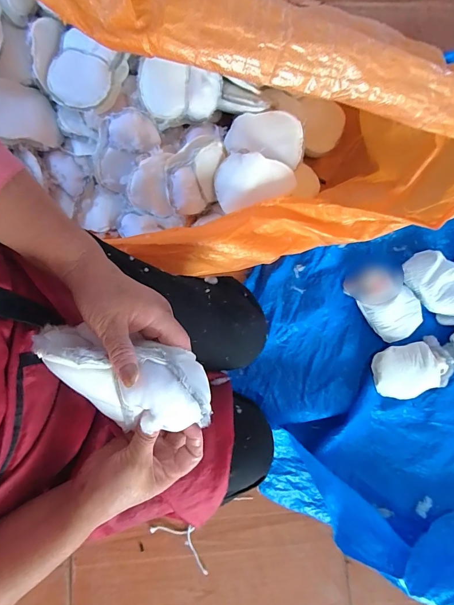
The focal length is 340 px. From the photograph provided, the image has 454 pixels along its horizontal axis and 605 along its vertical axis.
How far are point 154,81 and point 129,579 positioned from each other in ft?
3.478

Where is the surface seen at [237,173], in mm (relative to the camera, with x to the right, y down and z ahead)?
(18, -283, 735)

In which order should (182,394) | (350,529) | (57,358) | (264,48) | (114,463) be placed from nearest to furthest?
(57,358) < (182,394) < (114,463) < (264,48) < (350,529)

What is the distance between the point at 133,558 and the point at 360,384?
24.77 inches

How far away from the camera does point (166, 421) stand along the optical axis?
307mm

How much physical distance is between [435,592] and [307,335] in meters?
0.513

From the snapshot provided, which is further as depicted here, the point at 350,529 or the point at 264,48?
the point at 350,529

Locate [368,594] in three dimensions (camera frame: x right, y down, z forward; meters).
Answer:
(0.295, 0.624, 0.775)

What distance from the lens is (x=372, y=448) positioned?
0.813 metres

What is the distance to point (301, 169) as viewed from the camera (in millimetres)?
809

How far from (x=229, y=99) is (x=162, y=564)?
102.4 centimetres

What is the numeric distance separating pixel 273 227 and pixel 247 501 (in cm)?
60.5

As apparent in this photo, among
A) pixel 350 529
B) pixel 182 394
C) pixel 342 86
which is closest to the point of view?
pixel 182 394

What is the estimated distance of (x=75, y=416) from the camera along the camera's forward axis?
1.214 feet

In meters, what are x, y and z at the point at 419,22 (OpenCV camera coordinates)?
(0.542, -0.804, 1.006)

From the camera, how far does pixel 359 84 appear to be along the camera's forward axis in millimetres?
428

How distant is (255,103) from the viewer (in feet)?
2.405

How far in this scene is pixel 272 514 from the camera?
0.769m

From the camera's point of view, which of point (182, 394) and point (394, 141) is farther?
point (394, 141)

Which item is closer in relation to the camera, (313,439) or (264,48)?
(264,48)

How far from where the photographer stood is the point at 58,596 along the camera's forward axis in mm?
681

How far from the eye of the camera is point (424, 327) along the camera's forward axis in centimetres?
88.4

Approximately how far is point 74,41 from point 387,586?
1.310 metres
